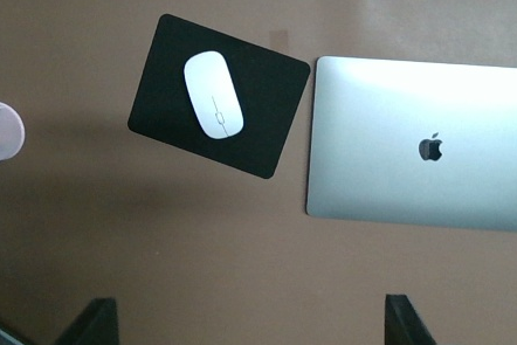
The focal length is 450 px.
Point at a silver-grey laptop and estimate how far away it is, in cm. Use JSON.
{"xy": [427, 144], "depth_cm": 58.1}
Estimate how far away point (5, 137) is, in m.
0.595
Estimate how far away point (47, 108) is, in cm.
61.2
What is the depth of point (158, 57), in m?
0.593
